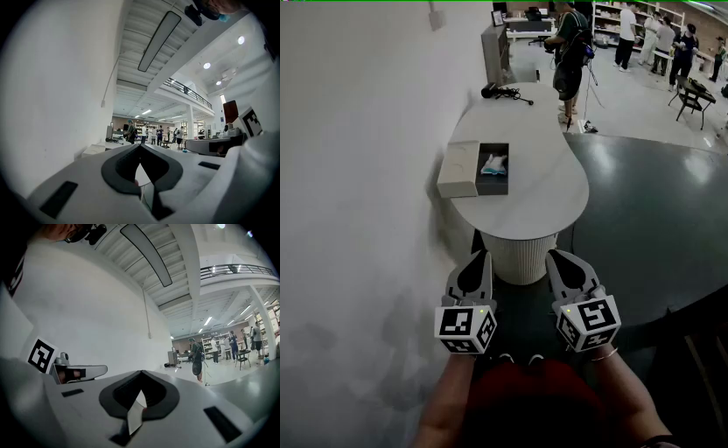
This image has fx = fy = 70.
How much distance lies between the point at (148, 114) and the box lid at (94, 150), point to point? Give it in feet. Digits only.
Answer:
15.0
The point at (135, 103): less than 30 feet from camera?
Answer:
Yes
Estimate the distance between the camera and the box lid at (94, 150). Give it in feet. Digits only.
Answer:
1.4
